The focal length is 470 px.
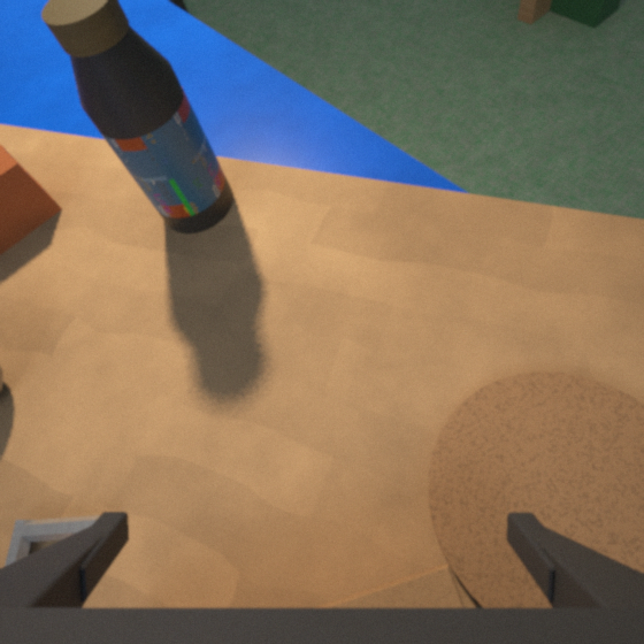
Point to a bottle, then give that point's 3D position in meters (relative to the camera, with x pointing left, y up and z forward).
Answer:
(142, 113), at (0.080, 0.093, 0.208)

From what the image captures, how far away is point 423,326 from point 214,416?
0.110m

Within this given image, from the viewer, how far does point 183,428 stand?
0.730ft

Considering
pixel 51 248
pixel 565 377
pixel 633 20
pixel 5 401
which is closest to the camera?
pixel 565 377

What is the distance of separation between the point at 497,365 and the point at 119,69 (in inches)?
8.17

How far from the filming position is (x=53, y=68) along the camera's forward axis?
15.54 inches

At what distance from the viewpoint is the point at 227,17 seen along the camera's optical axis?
2.010 metres

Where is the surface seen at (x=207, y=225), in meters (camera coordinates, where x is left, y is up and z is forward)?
(0.068, 0.057, 0.276)

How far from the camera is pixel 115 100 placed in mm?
202

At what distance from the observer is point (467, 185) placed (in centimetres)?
136.7

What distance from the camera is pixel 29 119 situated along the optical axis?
36.6 centimetres

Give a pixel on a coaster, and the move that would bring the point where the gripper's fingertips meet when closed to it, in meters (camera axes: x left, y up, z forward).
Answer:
(542, 469), offset (-0.088, -0.006, 0.064)

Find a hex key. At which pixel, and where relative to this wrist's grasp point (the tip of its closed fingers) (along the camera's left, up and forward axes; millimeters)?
(43, 533), offset (121, -40, 84)

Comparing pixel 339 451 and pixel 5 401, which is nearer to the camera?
pixel 339 451

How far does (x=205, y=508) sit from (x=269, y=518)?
0.097ft

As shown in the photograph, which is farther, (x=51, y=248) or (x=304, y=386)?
(x=51, y=248)

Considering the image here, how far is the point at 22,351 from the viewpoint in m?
0.261

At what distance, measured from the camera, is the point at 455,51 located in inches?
64.94

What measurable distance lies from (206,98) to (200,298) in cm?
17.2

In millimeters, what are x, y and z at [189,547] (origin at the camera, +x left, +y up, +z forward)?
(56, -96, 197)
